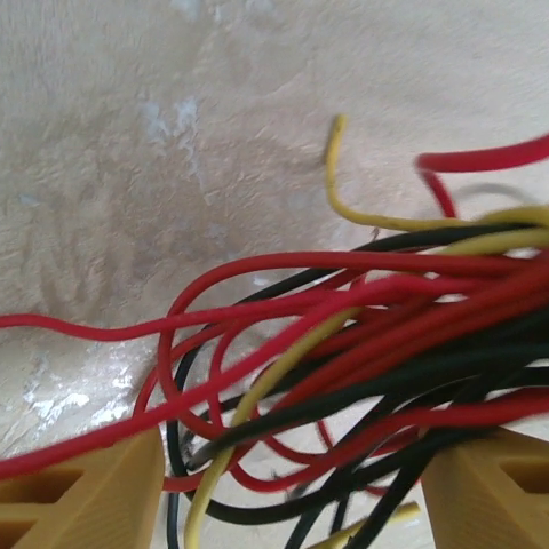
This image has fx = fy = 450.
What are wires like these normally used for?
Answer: Carrying electricity or signals.
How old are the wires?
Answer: Can't tell from the photo.
How far does the camera sit from the spot seen at (379, 344) in inches?
Answer: 2.8 in
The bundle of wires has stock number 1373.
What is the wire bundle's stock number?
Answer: The wire bundle's stock number is 1373.
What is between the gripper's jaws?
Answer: The jaws are apart, with part of a tangle of wires between them, and it isn't clear whether they touch it.
If the end effector should aim straight at the spot seen at (379, 344), what in-plane move is needed in inches?
Answer: Right 0.6 in, up 1.2 in
